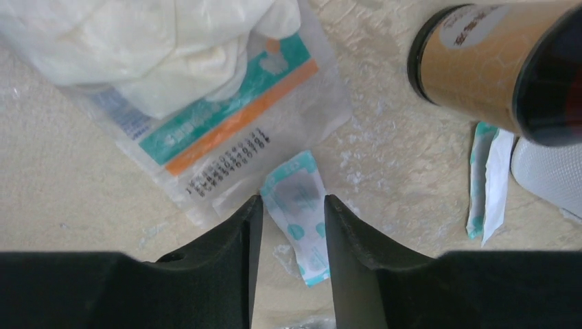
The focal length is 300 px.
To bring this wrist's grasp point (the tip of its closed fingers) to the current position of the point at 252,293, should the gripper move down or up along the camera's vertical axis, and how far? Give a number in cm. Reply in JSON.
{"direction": "down", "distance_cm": 3.2}

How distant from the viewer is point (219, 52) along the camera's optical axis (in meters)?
0.112

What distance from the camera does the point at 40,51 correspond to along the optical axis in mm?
96

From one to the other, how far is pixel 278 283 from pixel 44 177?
0.425 feet

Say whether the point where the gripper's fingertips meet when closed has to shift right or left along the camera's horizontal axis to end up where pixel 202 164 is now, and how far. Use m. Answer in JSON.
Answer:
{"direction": "left", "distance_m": 0.042}

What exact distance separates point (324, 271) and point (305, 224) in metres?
0.039

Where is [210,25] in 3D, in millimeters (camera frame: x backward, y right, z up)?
(-104, -30, 51)

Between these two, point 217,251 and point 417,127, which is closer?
point 217,251

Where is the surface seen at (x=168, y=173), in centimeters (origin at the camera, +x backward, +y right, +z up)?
(-13.4, -5.8, -0.2)

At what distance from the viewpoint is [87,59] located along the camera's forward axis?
0.099 m

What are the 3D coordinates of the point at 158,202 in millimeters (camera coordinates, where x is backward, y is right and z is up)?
(-140, -65, -16)

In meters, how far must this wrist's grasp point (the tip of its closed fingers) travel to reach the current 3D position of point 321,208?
0.020

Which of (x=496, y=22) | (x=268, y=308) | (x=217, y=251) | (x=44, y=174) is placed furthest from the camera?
(x=268, y=308)

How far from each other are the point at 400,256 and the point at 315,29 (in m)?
0.095

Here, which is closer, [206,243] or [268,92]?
[206,243]

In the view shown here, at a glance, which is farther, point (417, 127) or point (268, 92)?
point (417, 127)

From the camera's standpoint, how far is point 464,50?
107 millimetres

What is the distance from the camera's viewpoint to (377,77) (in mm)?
139

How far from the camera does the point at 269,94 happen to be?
0.424 ft

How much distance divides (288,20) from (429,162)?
11.0cm

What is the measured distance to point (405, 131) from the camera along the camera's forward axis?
15.6 centimetres

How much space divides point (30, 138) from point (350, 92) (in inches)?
5.23

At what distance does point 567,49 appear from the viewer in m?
0.079

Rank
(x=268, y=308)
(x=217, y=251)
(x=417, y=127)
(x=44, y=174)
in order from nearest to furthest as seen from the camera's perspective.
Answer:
1. (x=217, y=251)
2. (x=44, y=174)
3. (x=417, y=127)
4. (x=268, y=308)

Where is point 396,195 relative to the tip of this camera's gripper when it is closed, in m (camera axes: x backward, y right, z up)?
(-0.024, 0.060, 0.000)

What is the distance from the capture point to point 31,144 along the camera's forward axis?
0.379 ft

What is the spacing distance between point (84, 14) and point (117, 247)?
0.340ft
